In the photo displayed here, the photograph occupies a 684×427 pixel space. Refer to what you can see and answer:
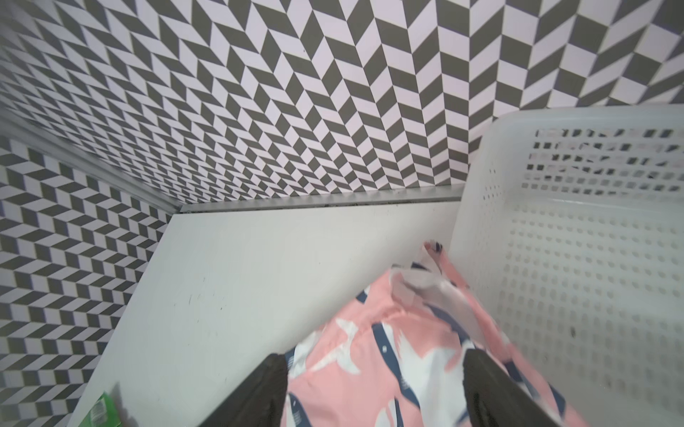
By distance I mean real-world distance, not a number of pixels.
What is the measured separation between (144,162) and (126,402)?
1.355ft

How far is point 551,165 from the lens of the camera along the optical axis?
26.2 cm

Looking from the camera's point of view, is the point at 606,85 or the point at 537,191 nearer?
the point at 606,85

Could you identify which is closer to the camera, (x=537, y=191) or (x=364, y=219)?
(x=537, y=191)

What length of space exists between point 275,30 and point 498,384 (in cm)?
28.0

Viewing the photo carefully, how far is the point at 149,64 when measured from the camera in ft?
0.924

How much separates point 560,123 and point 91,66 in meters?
0.539

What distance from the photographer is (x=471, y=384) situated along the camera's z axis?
8.2cm

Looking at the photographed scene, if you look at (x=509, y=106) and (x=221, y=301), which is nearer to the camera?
(x=509, y=106)

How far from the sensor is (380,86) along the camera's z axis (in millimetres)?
249

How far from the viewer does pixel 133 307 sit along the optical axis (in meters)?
0.514

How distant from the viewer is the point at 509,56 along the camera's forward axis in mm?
202

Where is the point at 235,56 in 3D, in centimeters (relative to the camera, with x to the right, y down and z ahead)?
(-11.5, -15.8, 25.2)

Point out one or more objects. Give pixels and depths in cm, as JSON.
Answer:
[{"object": "white perforated plastic basket", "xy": [555, 258], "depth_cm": 26.9}]

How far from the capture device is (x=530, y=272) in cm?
26.9

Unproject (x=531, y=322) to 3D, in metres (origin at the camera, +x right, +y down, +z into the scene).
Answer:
(0.195, 0.103, 0.250)

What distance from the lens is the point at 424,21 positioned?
0.195m

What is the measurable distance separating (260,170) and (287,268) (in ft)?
0.567
